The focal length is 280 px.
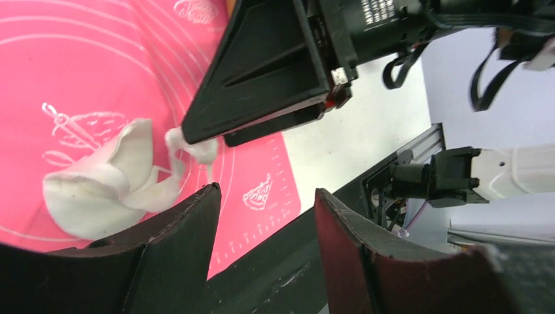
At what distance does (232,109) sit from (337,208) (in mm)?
76

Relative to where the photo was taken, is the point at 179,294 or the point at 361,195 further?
the point at 361,195

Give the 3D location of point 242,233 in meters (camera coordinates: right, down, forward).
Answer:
(-0.035, 0.077, 0.297)

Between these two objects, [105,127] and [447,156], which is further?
[447,156]

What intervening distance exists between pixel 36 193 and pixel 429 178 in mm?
487

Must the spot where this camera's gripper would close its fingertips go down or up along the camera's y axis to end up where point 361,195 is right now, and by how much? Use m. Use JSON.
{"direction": "down", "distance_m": 0.040}

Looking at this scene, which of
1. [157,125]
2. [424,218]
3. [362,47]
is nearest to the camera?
[362,47]

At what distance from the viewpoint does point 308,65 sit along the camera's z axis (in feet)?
0.47

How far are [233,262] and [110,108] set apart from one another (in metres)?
0.18

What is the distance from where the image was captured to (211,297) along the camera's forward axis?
0.27 metres

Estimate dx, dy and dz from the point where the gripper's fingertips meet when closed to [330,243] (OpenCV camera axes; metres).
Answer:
(0.025, 0.014, -0.045)

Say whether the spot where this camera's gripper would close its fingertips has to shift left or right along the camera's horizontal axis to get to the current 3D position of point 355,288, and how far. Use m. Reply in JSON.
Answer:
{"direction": "right", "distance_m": 0.026}

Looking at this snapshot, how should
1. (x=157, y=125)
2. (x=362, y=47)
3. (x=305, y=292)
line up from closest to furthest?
(x=362, y=47) < (x=157, y=125) < (x=305, y=292)

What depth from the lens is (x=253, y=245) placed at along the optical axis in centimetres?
30.6

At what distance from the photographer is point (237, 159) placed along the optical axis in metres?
0.30

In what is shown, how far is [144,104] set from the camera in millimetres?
233

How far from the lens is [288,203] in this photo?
1.131ft

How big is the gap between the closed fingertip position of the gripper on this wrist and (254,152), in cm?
16.5

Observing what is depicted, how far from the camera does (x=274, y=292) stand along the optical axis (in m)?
0.32

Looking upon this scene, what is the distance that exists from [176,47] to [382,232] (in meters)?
0.24

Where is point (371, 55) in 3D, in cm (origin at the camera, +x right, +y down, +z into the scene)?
(6.1, -6.7, 18.0)

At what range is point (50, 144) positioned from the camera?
19.0cm

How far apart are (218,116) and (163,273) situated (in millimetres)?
89

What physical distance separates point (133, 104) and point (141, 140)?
1.16 inches

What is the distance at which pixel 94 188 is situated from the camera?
201 millimetres

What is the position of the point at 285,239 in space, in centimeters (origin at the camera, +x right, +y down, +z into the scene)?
(1.1, 9.5, 33.9)

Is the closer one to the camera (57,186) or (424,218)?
(57,186)
